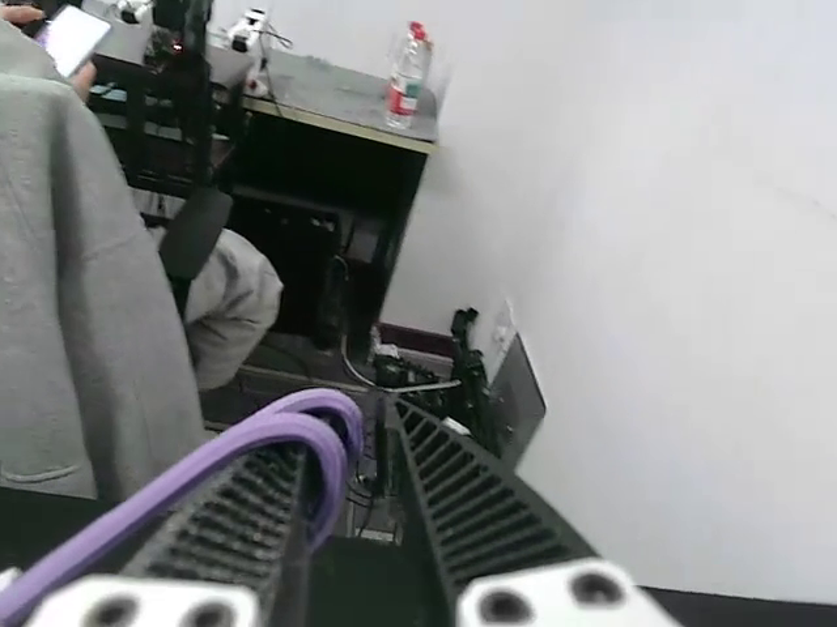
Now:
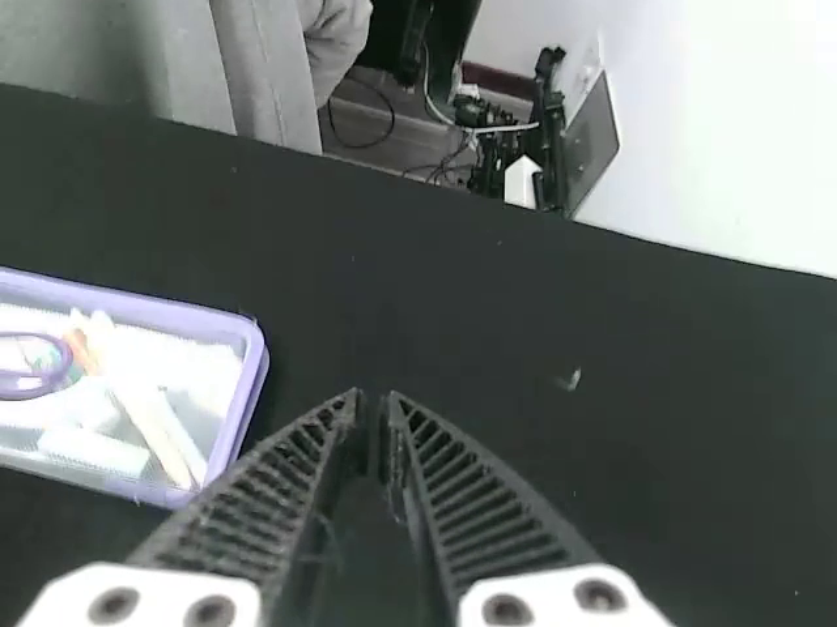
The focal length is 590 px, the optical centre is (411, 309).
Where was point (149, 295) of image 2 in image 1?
out of view
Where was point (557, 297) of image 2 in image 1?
out of view
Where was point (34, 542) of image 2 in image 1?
out of view
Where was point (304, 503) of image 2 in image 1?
on the gripper
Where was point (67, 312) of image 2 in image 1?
out of view
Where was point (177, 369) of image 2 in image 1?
out of view
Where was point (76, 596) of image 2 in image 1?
on the gripper
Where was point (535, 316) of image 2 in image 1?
out of view
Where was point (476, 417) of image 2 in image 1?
out of view
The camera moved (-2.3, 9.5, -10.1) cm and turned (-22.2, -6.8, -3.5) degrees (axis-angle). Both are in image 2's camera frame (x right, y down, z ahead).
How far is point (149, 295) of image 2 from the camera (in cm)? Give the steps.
Match in image 1: out of view, so can't triangulate
Estimated depth ≈ 41.7 cm
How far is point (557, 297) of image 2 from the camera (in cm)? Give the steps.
Match in image 1: out of view, so can't triangulate
Estimated depth ≈ 48.0 cm
